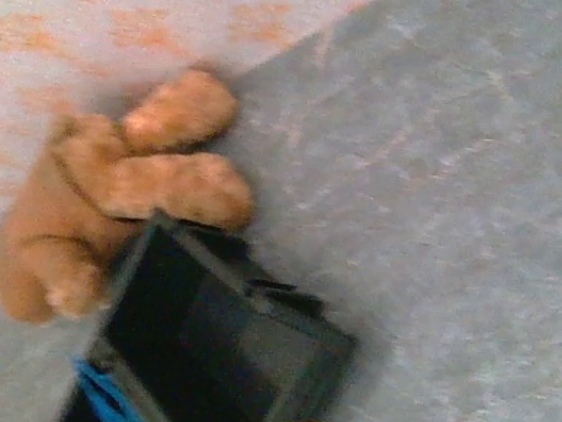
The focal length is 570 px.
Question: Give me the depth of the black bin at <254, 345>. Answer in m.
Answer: The camera is 0.444m from the black bin at <254, 345>.

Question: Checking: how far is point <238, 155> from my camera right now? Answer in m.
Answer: I'd say 0.507m.

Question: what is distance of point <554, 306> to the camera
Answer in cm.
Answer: It's about 31.3cm away.

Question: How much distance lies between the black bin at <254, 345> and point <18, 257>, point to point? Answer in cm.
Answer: roughly 23.5cm

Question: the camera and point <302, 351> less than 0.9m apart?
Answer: yes

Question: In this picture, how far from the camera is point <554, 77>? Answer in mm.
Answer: Estimated at 343mm.

